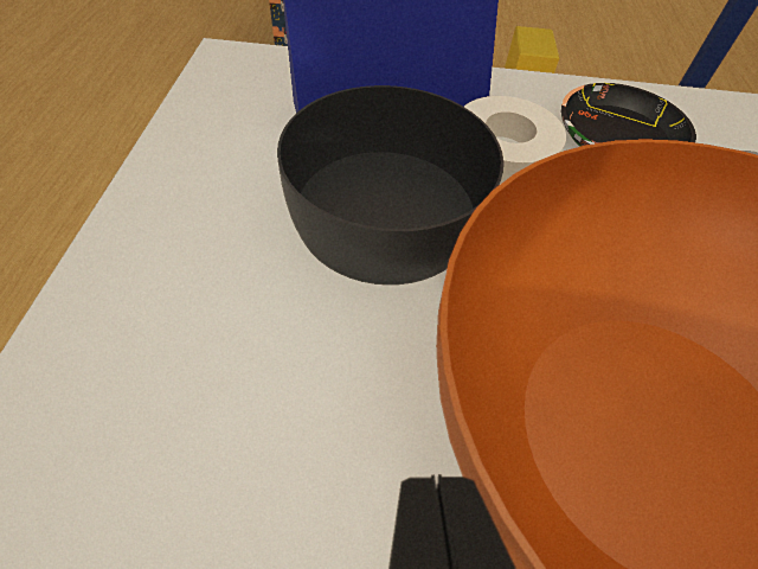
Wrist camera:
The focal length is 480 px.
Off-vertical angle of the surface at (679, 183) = 11 degrees
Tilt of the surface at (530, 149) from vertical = 90 degrees
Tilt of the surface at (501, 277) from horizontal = 51 degrees
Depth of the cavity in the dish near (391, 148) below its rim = 42 millimetres
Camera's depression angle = 53 degrees
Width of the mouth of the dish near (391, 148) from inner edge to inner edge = 109 millimetres
